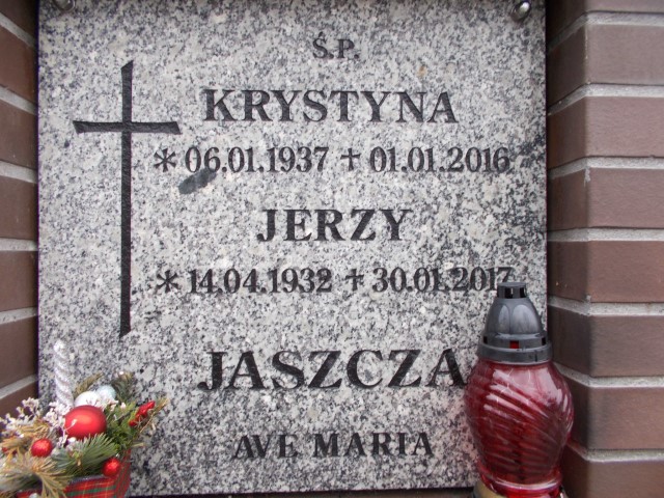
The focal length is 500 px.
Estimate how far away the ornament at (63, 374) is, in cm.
52.0
